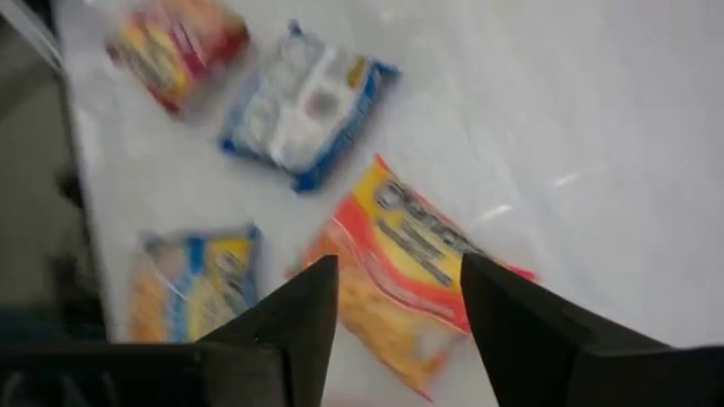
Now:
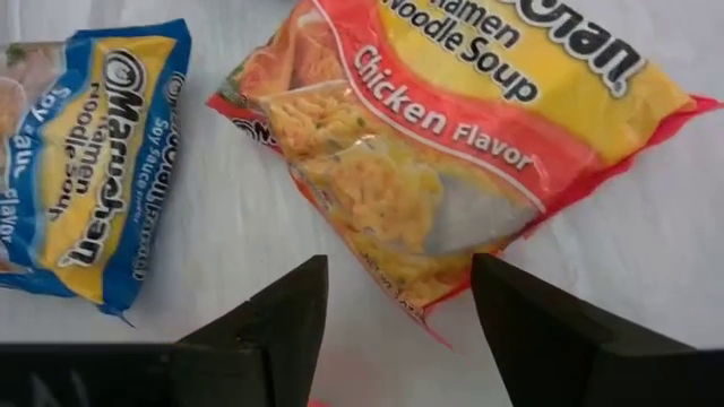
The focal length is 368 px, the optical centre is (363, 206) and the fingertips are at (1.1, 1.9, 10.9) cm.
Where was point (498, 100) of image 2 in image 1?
[436, 286]
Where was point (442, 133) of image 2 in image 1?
[413, 303]
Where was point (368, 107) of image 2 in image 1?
[375, 288]
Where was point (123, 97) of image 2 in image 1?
[230, 278]
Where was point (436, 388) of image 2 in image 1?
out of view
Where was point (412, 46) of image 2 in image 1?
[393, 254]
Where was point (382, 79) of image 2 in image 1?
[381, 272]
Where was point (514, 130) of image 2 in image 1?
[445, 301]
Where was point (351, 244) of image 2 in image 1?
[376, 355]
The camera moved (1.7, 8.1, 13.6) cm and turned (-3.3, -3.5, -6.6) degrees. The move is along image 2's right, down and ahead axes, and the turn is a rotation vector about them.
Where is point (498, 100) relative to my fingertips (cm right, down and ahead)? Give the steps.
Match in image 1: (436, 286)
Lens distortion: small
Without the rotation = (436, 286) rotated by (3.3, 3.5, 6.6) degrees = (450, 274)
Disparity in y = 274 - 100 = 174 px
Pixels from centre = 274 - 206 = 68 px
Depth = (focal length * move down - pixels from centre * move ahead) / disparity = (368 * 8.1 - 68 * 13.6) / 174 = (2980.8 - 924.8) / 174 = 2056 / 174 = 11.8 cm
Right of the camera = (x - centre x) * depth / focal length = (498 - 363) * 11.8 / 368 = 4.3 cm
Down from the camera = (y - centre y) * depth / focal length = (100 - 206) * 11.8 / 368 = -3.4 cm
Offset = (right, down, depth) - fingertips = (4.3, -3.4, 11.8) - (1.1, 1.9, 10.9) = (3.2, -5.3, 0.9) cm
Would the fingertips close on that exact spot? no
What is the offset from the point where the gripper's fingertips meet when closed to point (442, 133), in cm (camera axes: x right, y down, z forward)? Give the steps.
Match in image 1: (413, 303)
Lens distortion: small
Without the rotation = (413, 303) rotated by (3.3, 3.5, 6.6) degrees = (425, 288)
Disparity in y = 288 - 133 = 155 px
Pixels from centre = 288 - 206 = 82 px
Depth = (focal length * move down - pixels from centre * move ahead) / disparity = (368 * 8.1 - 82 * 13.6) / 155 = (2980.8 - 1115.2) / 155 = 1865.6 / 155 = 12.0 cm
Right of the camera = (x - centre x) * depth / focal length = (442 - 363) * 12.0 / 368 = 2.6 cm
Down from the camera = (y - centre y) * depth / focal length = (133 - 206) * 12.0 / 368 = -2.4 cm
Offset = (right, down, depth) - fingertips = (2.6, -2.4, 12.0) - (1.1, 1.9, 10.9) = (1.5, -4.3, 1.1) cm
Would the fingertips close on that exact spot? no
